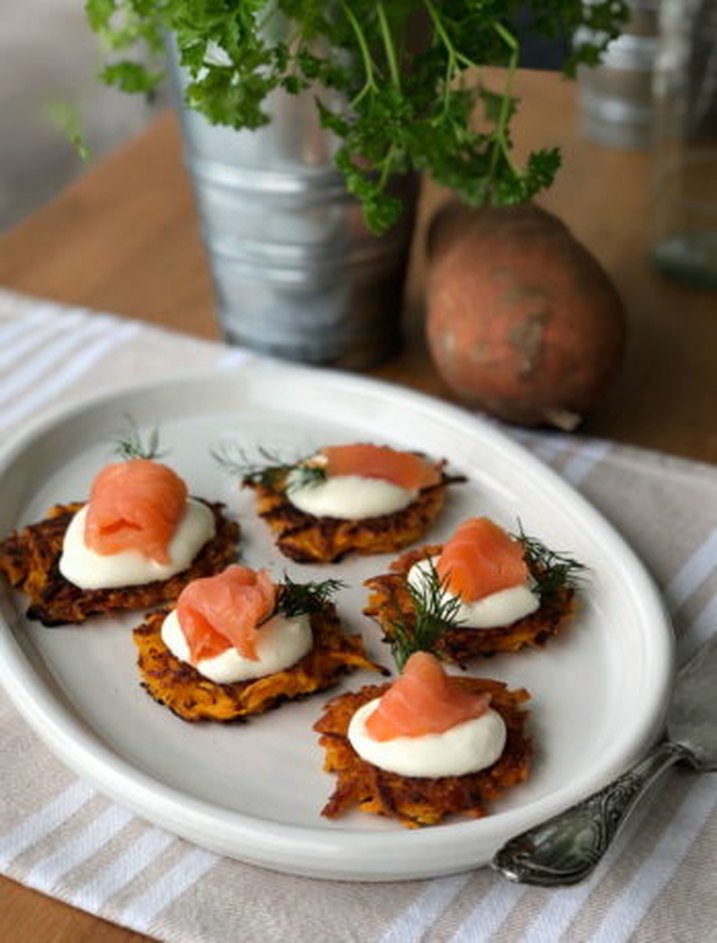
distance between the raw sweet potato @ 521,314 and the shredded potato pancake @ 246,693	206 mm
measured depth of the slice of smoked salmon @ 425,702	516 mm
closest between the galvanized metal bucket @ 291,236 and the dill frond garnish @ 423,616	the dill frond garnish
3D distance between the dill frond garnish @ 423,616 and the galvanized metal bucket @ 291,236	211 mm
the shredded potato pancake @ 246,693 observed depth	542 mm
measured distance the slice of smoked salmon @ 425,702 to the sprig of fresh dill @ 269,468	151 mm
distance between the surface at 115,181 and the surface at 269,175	250 mm
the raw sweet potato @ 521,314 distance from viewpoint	679 mm
